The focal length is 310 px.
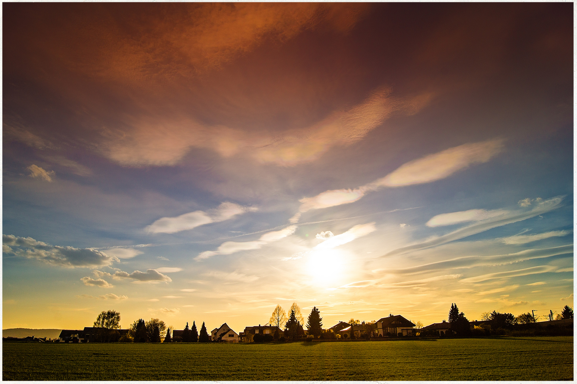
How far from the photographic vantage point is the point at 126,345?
52.3 m

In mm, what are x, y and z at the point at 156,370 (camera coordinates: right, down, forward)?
(-8716, 11742, 20359)

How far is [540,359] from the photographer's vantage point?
75.7ft

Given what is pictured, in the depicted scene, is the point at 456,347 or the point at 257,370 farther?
the point at 456,347

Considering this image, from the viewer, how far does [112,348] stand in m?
43.3

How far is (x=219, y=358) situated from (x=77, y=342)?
6637cm

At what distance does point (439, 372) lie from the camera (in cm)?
1878

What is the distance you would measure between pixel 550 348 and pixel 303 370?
2795 cm

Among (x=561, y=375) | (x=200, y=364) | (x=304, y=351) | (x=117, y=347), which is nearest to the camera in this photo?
(x=561, y=375)

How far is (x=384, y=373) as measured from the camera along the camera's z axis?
18.5 metres

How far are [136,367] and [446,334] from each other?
68525 mm

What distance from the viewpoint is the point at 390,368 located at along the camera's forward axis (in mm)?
20250

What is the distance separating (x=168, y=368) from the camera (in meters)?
21.2

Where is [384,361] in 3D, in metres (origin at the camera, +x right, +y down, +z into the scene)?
(7.28, 12.92, 23.58)

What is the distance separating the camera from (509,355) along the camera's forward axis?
86.2 ft

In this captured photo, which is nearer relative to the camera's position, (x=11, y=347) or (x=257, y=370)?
(x=257, y=370)

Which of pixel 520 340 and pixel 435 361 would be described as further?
pixel 520 340

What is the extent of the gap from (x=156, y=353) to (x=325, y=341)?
1360 inches

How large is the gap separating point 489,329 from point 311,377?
232ft

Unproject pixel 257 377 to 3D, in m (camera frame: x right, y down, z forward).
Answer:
(-1.82, 10.87, 18.20)

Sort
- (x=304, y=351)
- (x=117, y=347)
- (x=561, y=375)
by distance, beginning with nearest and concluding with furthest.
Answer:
(x=561, y=375) < (x=304, y=351) < (x=117, y=347)

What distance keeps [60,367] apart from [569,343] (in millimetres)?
51126

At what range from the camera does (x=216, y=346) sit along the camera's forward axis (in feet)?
168
